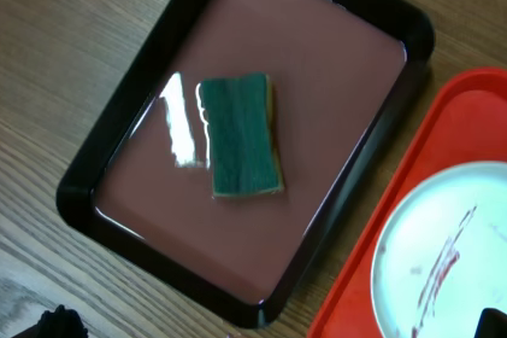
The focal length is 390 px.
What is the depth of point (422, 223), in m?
0.320
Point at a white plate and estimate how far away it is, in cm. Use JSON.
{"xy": [488, 244], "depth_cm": 31.9}
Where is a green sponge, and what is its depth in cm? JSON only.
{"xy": [236, 99], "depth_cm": 29.4}
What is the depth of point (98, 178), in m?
0.316
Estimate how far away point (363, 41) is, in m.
0.324
